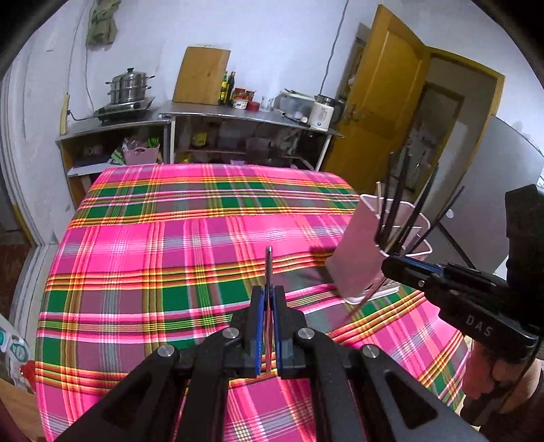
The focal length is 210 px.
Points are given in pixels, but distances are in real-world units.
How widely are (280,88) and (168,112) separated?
91.9 centimetres

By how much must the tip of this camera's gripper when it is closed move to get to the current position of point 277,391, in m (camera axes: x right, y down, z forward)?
(0.009, 0.139, 0.060)

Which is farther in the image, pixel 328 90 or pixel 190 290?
pixel 328 90

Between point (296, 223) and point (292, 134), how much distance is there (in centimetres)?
128.9

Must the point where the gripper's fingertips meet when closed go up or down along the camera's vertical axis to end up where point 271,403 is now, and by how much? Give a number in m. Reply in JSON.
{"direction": "down", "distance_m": 0.148}

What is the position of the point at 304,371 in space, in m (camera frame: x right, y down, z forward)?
(0.013, 0.050, 0.066)

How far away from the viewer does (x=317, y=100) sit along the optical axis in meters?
1.12

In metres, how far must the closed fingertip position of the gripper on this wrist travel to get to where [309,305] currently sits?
0.18

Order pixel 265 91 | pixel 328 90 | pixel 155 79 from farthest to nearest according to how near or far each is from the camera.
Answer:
pixel 328 90, pixel 265 91, pixel 155 79

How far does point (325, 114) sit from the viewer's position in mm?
1142

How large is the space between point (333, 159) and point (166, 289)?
5.199 ft

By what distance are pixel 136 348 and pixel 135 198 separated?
0.31m

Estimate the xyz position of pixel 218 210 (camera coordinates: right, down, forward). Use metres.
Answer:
(-0.098, -0.051, 0.389)

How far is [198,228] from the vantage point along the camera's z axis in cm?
34.5

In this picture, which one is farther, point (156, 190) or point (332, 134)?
point (332, 134)

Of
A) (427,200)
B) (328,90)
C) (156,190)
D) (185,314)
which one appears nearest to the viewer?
(185,314)

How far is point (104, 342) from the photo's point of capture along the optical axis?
0.549 feet

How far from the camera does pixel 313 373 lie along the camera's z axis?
0.204 feet

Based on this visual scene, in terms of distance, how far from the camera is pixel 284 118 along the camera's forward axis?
1254mm

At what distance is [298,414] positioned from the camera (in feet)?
0.56

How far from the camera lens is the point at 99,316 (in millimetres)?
186

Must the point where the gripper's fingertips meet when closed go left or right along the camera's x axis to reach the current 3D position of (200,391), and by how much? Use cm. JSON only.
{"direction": "left", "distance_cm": 2.1}

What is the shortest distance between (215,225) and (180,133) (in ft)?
3.94

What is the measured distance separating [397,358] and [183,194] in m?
0.50

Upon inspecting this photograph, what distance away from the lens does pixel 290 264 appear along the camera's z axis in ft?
1.10

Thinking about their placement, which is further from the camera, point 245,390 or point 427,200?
point 427,200

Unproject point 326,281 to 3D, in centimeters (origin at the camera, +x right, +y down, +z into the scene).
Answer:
(9.2, 7.1, 32.7)
